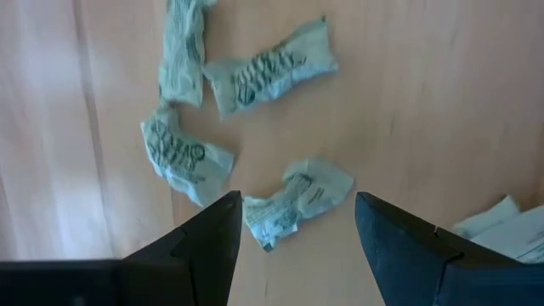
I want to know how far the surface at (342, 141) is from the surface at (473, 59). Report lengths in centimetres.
Close to 5.5 cm.

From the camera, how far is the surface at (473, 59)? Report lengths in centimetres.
Around 9.8 cm.

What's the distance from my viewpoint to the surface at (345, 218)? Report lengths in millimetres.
Estimated at 122 mm.

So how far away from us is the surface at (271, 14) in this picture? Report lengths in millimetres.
It's roughly 114 mm from the lens.

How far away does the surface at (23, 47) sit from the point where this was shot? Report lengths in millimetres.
Its depth is about 153 mm.

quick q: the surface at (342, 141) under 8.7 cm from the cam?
no

